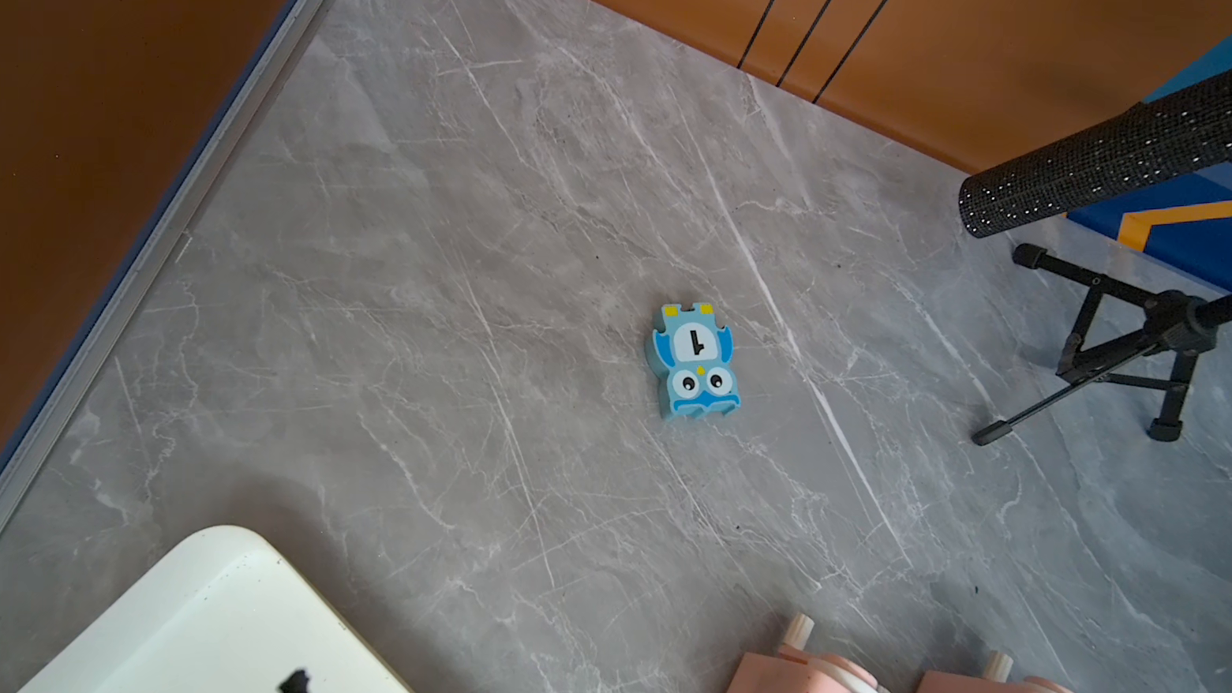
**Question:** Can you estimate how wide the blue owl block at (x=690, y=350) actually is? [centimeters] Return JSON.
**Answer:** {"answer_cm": 5.4}

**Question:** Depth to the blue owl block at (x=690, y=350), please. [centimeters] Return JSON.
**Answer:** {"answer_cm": 34.0}

